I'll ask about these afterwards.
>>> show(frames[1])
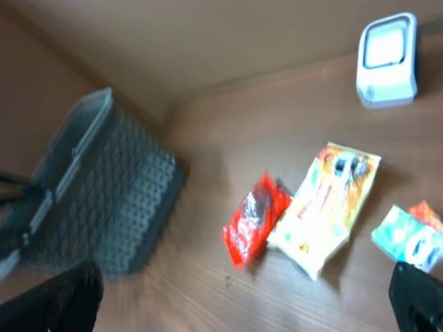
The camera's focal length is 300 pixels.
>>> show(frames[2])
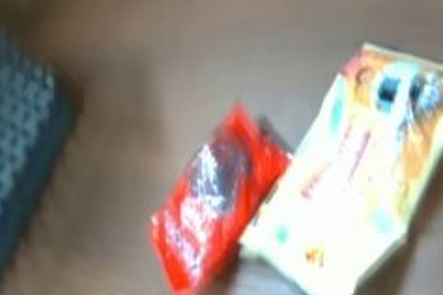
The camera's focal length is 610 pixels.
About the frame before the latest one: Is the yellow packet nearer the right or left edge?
Right
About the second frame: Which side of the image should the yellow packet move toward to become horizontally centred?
Left
